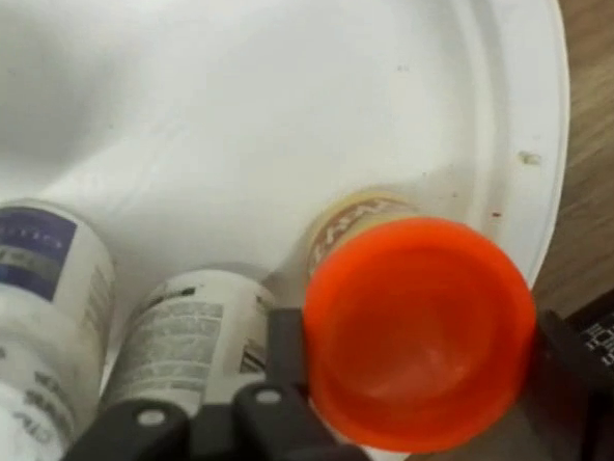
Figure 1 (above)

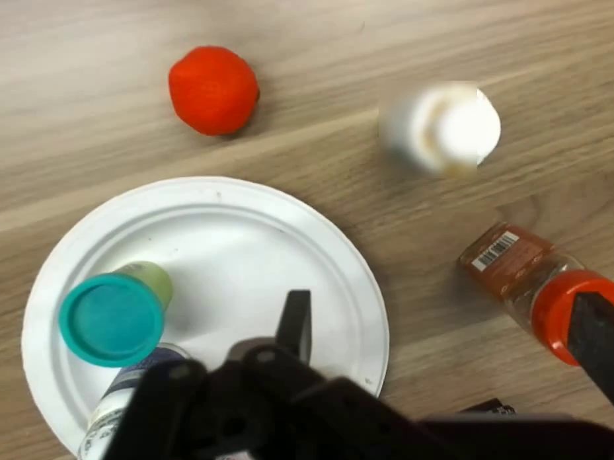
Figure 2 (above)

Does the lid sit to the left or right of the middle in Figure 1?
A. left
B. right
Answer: B
